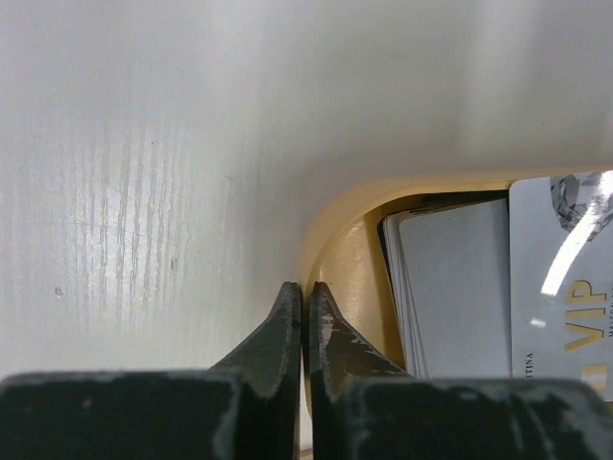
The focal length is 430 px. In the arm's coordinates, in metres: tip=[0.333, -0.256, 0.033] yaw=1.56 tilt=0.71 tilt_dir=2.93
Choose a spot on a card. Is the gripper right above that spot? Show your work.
Card: at (596, 326)
Where the gripper would land: (299, 277)
Error right in the image ≈ 0.095 m
Error up in the image ≈ -0.011 m
Image right, in the arm's axes = (cos(yaw), sin(yaw)) = (cos(1.56), sin(1.56)) = (0.011, 1.000)
Image up, in the arm's axes = (-sin(yaw), cos(yaw)) = (-1.000, 0.011)
Move = error right × image right + error up × image up = 0.095 × (0.011, 1.000) + (-0.011) × (-1.000, 0.011) = (0.012, 0.095) m
New position = tip + move = (0.333, -0.256) + (0.012, 0.095) = (0.345, -0.161) m
Distance to move = √(0.012² + 0.095²) = 0.096 m
Lined up (within 0.02 m)? 0.096 ≥ 0.02, so no
